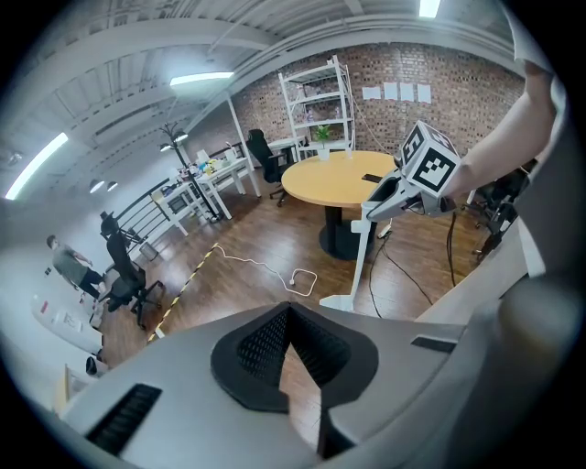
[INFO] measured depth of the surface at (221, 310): 3.5 feet.
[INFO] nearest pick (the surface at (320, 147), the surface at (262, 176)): The surface at (320, 147).
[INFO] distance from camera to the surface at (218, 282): 4.2 feet.
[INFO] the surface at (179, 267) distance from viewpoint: 5.2 feet.
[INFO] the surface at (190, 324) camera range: 3.2 feet.
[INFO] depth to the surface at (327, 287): 3.4 feet.
